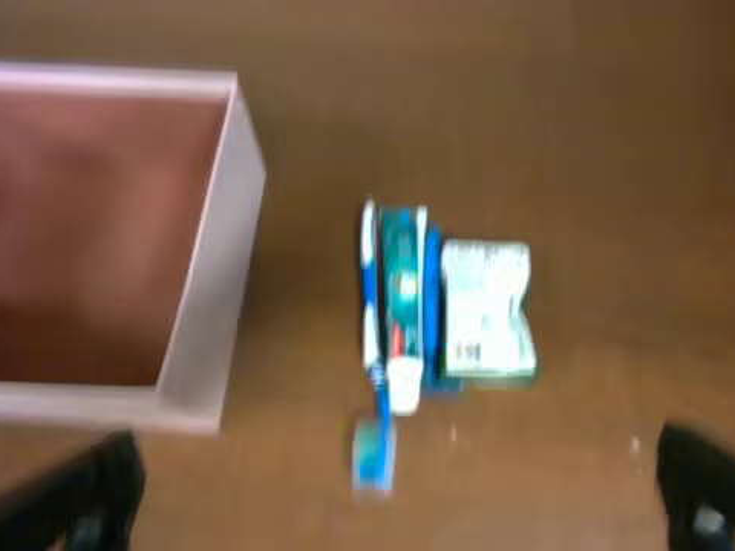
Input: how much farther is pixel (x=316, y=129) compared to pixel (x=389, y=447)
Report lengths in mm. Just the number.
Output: 109
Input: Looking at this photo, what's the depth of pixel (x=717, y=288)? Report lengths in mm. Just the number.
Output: 334
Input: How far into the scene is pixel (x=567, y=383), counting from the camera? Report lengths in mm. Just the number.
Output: 307
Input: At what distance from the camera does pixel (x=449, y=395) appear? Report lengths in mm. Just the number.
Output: 305
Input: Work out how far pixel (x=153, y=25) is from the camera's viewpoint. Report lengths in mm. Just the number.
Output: 457
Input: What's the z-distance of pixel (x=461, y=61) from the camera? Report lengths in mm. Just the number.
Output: 431
